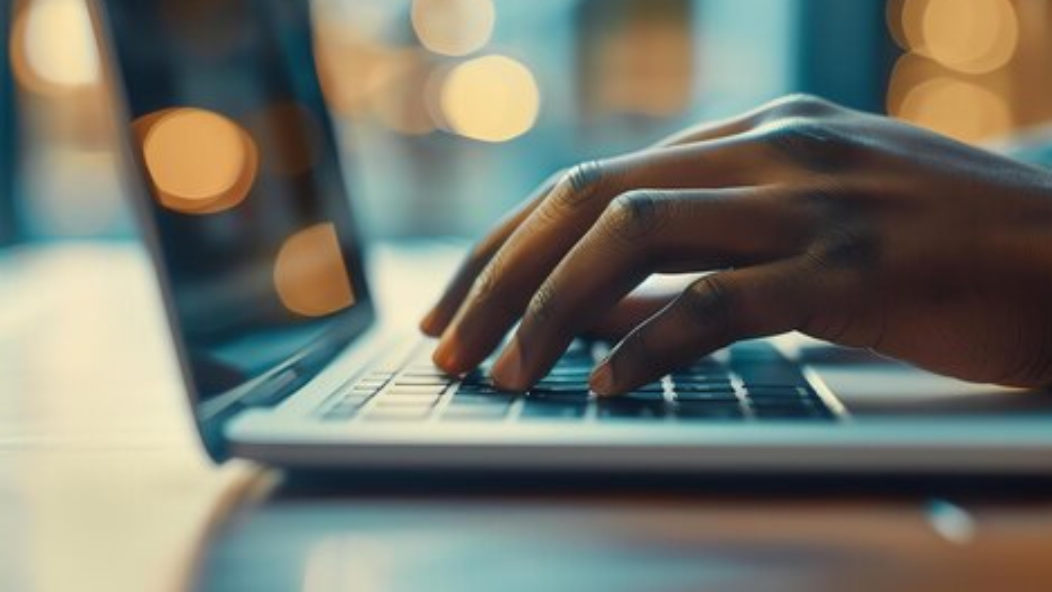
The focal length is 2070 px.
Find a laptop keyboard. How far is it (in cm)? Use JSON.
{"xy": [573, 395], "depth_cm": 46.7}
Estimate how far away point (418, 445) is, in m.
0.42
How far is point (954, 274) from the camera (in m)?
0.47
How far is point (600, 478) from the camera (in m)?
0.42
